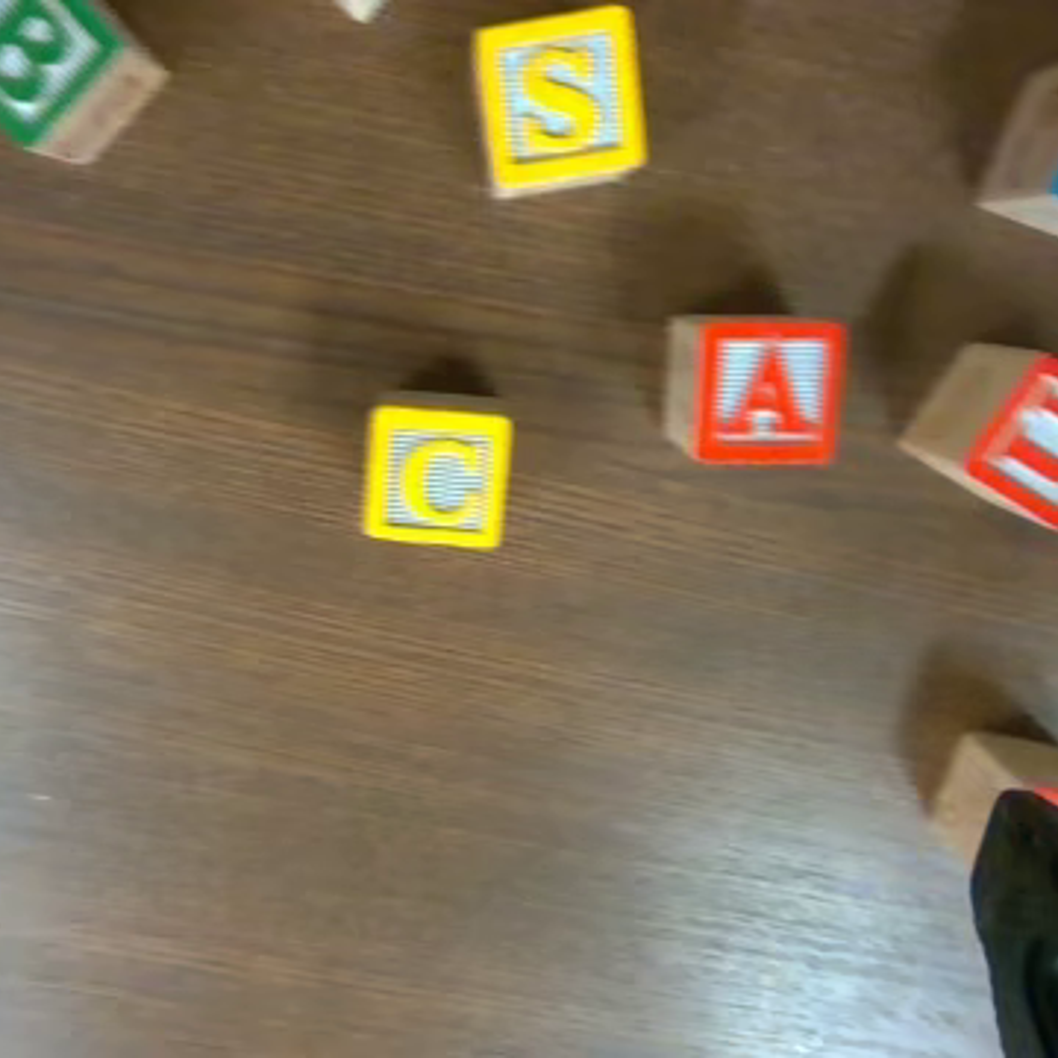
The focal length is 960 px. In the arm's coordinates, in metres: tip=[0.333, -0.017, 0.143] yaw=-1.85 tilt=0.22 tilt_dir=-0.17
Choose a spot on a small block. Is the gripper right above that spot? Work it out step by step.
Small block: at (436, 436)
Where the gripper would land: (458, 555)
Error right in the image ≈ -0.005 m
Error up in the image ≈ 0.027 m
Image right, in the arm's axes = (cos(yaw), sin(yaw)) = (cos(-1.85), sin(-1.85)) = (-0.276, -0.961)
Image up, in the arm's axes = (-sin(yaw), cos(yaw)) = (0.961, -0.276)
Move = error right × image right + error up × image up = -0.005 × (-0.276, -0.961) + 0.027 × (0.961, -0.276) = (0.027, -0.003) m
Goal = tip + move = (0.333, -0.017) + (0.027, -0.003) = (0.360, -0.020) m
Distance to move = √(0.027² + (-0.003)²) = 0.027 m
Lined up (within 0.02 m)? 0.027 ≥ 0.02, so no
